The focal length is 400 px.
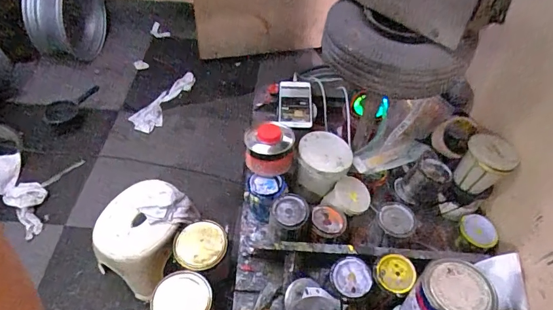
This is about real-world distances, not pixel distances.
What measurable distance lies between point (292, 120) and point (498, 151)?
1.409ft

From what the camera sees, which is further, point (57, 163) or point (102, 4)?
point (102, 4)

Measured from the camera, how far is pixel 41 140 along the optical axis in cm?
171.3

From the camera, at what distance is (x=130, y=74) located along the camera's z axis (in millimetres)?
2191

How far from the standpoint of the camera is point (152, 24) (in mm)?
2332

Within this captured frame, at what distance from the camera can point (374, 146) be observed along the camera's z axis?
2.913ft

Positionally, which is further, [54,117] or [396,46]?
[54,117]

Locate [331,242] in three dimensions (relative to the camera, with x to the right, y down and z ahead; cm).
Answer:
(10.4, 16.7, 75.8)

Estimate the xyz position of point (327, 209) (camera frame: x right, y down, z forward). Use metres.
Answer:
(0.103, 0.110, 0.797)

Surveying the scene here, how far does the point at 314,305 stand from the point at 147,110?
4.564ft

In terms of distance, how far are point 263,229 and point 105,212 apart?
61.5 centimetres

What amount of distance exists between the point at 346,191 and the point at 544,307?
381 millimetres

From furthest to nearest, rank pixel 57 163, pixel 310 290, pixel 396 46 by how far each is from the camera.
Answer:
1. pixel 57 163
2. pixel 310 290
3. pixel 396 46

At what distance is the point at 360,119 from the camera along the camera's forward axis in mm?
946

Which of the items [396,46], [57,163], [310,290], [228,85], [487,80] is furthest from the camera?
[228,85]

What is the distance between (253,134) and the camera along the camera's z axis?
80.6 cm

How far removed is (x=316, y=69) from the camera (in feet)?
4.653

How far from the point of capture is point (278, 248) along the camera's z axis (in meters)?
0.717

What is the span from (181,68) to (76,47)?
55.8cm

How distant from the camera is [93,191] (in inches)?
58.61

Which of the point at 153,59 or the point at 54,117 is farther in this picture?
the point at 153,59

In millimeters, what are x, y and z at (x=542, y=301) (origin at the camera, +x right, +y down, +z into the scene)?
(443, 245, 663)

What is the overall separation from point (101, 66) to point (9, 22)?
17.59 inches
